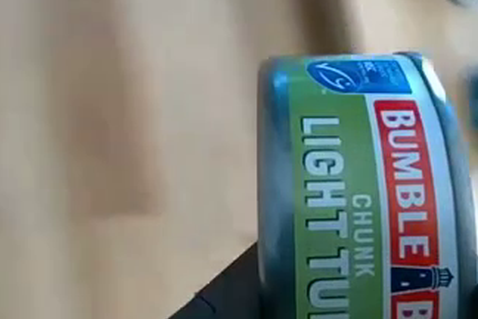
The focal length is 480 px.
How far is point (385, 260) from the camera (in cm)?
7.3
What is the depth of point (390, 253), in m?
0.074
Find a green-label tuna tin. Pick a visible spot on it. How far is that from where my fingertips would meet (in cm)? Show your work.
Where the fingertips would meet: pixel (355, 255), depth ≈ 10.9 cm
Green-label tuna tin: pixel (368, 253), depth ≈ 7.3 cm
Ahead = object depth − fingertip depth = 7.3 − 10.9 = -3.6 cm
Right of the fingertips ≈ -0.2 cm
Down from the fingertips ≈ -0.6 cm
Distance = √(ahead² + right² + down²) = √((-3.6)² + (-0.2)² + (-0.6)²) = 3.7 cm
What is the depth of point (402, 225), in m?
0.074
